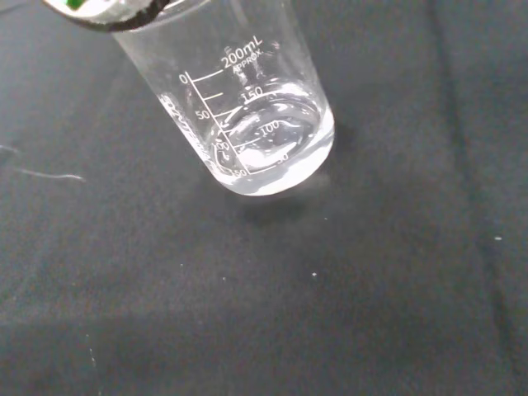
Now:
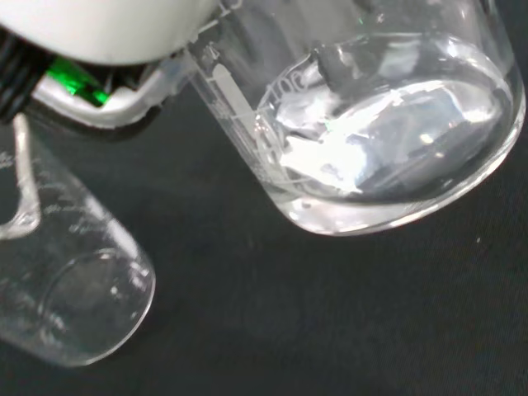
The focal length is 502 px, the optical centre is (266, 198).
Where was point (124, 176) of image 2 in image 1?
out of view
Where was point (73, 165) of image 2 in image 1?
out of view
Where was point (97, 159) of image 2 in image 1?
out of view
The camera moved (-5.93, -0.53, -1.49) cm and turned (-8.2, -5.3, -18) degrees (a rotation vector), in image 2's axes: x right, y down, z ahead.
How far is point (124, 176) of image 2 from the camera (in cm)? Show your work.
Same point in image 1: out of view, so can't triangulate
Depth ≈ 28.6 cm
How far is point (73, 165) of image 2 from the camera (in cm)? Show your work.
Same point in image 1: out of view, so can't triangulate
Depth ≈ 30.3 cm
